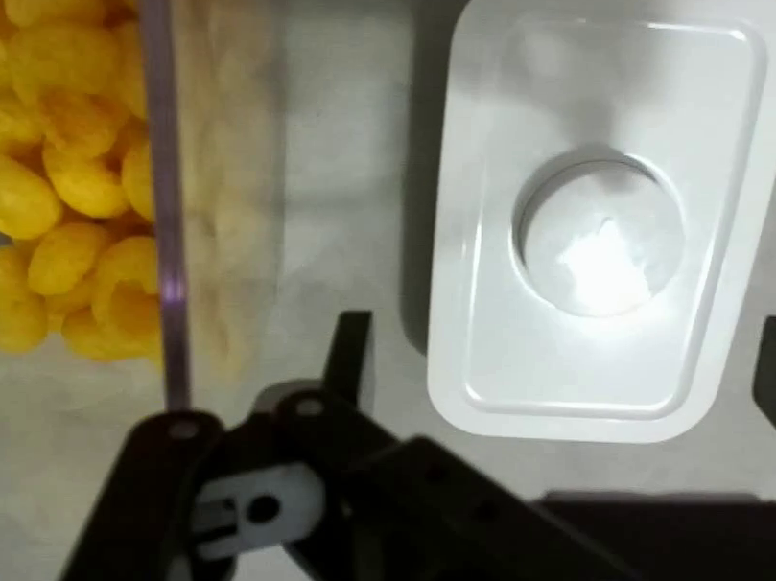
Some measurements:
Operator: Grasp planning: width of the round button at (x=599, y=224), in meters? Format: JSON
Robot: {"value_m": 0.054}
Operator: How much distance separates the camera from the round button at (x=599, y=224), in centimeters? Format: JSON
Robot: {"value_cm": 23.3}
